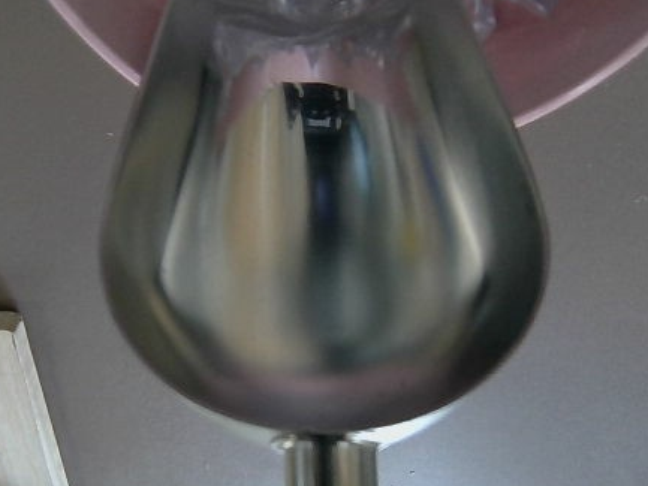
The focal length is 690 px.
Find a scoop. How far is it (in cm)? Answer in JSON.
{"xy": [322, 250], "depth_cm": 13.3}
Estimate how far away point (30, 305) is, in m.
0.361
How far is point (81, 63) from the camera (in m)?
0.281
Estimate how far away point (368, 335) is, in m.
0.137
